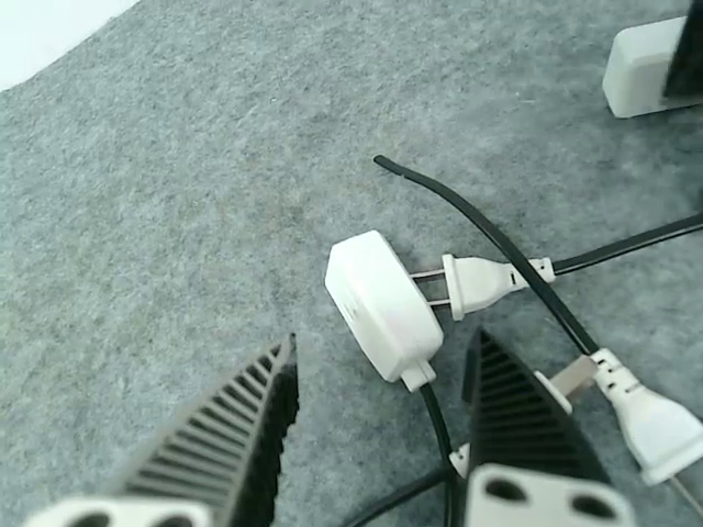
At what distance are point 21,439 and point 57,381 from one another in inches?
1.14

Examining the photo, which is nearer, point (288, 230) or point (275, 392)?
point (275, 392)

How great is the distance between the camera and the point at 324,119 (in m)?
0.26

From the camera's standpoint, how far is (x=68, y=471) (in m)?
0.21

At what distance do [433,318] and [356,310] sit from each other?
0.088 feet

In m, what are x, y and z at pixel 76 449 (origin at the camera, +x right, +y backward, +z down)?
(-0.118, -0.214, 0.080)

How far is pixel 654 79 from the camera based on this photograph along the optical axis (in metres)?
0.18

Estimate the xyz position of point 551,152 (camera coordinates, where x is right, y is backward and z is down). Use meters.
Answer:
(0.084, -0.206, -0.047)

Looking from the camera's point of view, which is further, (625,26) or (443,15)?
(443,15)

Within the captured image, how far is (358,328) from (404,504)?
6.0 cm

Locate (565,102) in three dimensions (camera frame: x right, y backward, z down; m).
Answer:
(0.093, -0.214, -0.070)

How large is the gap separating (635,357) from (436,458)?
0.240 feet

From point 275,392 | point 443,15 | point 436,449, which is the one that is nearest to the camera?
point 275,392

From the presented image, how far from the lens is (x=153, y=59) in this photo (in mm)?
332

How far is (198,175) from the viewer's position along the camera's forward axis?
0.876 ft

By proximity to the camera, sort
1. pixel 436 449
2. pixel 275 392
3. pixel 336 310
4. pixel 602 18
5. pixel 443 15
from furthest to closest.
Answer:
1. pixel 443 15
2. pixel 602 18
3. pixel 336 310
4. pixel 436 449
5. pixel 275 392

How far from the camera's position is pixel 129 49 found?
0.35m

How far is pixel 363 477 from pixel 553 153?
0.15m

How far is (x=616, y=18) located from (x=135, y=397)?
0.28m

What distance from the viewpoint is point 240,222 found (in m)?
0.24

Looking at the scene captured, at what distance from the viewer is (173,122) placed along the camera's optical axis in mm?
295

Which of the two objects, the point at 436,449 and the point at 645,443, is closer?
the point at 645,443

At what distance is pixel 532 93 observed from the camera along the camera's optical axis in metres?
0.22
